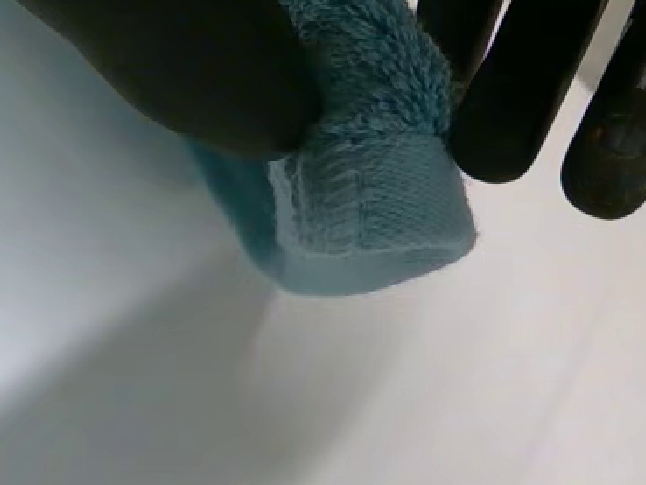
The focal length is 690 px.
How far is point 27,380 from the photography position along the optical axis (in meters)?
0.269

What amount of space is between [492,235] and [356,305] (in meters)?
0.142

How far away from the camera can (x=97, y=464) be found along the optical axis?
10.69 inches

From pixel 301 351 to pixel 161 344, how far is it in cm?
6.7

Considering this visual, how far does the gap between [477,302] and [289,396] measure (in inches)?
5.82

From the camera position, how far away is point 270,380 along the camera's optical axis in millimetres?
318

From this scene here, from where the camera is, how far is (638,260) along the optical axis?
0.557 metres

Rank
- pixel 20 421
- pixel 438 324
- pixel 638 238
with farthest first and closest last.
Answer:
pixel 638 238 > pixel 438 324 > pixel 20 421

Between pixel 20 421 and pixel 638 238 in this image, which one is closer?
pixel 20 421

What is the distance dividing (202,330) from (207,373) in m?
0.019

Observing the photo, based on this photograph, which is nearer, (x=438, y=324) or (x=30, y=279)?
(x=30, y=279)

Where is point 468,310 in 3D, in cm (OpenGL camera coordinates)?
(8.6, -4.0, -40.6)

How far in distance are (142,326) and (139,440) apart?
0.149 ft

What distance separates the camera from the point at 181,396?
0.294 m

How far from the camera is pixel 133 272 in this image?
1.007 feet

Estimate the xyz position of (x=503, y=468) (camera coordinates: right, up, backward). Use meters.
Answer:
(0.097, -0.121, -0.369)

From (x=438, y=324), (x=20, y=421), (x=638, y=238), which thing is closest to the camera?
(x=20, y=421)

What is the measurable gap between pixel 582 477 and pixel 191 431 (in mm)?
240

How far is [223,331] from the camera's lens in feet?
1.036

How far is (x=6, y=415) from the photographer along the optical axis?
0.262 m

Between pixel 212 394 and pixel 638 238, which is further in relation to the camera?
pixel 638 238

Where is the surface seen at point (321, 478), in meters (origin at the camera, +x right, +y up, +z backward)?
(0.000, -0.103, -0.310)

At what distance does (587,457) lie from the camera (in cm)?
40.9
